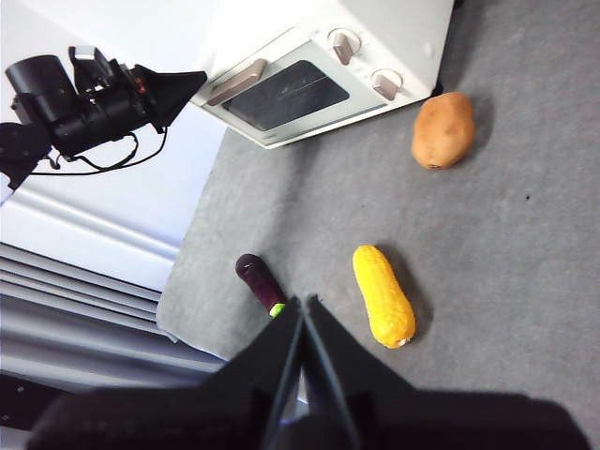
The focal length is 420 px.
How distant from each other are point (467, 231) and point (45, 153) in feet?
1.56

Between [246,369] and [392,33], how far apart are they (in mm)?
472

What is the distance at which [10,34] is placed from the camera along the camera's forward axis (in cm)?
114.1

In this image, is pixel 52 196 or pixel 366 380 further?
pixel 52 196

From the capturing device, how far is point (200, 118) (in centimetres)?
141.2

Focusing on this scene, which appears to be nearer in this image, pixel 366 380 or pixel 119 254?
pixel 366 380

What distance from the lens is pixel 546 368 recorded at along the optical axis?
1.122 ft

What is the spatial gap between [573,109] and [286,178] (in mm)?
457

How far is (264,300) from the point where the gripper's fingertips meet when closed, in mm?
492

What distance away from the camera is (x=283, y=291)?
63.5 cm

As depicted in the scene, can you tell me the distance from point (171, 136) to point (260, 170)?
0.69 metres

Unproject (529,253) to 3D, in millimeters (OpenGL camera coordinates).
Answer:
(202, -28, -388)

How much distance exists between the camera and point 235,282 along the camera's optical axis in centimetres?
74.5

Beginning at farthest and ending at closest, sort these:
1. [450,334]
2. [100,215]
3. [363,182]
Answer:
[100,215] → [363,182] → [450,334]

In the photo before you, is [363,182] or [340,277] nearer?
[340,277]

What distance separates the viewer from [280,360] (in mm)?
89

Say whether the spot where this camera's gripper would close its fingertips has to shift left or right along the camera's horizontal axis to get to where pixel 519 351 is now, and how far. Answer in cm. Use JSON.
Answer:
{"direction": "right", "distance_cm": 18.1}

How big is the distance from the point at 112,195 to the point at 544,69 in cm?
134.1

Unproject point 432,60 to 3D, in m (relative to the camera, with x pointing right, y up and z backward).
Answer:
(0.153, 0.200, -0.520)

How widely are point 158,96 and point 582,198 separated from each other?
484 millimetres

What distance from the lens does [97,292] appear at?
60.69 inches

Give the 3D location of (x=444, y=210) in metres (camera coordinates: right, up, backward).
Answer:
(0.154, 0.015, -0.475)

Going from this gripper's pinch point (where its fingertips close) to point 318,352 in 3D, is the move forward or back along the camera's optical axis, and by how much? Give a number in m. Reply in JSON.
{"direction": "back", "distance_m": 0.035}

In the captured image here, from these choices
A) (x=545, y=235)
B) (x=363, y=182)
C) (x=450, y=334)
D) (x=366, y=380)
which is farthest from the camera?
(x=363, y=182)

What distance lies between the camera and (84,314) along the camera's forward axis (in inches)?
60.05

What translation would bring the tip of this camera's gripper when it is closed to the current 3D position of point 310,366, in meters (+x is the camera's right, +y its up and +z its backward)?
(0.001, -0.011, 0.023)

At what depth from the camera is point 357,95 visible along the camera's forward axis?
560mm
